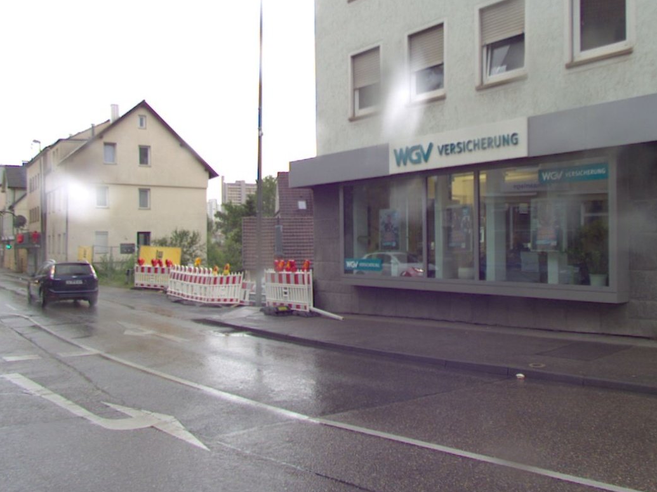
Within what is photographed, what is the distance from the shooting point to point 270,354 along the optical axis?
54.6 ft

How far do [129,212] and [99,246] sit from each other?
2968 millimetres

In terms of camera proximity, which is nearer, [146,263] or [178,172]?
[146,263]

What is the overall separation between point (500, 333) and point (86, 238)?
3525cm

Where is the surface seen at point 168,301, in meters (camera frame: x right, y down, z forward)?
(-6.17, 2.08, 24.36)

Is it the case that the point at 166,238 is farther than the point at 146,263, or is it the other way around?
the point at 166,238

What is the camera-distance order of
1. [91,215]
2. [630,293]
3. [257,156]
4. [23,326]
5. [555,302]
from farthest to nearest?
[91,215] → [257,156] → [23,326] → [555,302] → [630,293]

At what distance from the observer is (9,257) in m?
69.0

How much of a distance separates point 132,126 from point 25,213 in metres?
27.7

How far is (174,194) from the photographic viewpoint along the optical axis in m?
44.3

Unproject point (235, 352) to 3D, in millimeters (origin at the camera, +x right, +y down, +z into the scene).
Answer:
(-2884, 3226, 19642)

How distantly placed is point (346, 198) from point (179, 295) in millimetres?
11205

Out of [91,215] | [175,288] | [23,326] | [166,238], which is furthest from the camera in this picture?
[166,238]

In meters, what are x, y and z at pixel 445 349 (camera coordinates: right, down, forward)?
(1.89, 1.61, 10.19)

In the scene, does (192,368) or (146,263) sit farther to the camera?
(192,368)

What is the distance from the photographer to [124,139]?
139 feet

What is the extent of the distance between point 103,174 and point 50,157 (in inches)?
277

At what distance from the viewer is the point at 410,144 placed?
12.7 meters

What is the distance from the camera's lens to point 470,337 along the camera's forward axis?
11.1 meters

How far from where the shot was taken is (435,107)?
513 inches

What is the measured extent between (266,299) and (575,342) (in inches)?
462

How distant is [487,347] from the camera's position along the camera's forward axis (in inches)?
405

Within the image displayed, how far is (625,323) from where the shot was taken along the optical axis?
32.7 feet
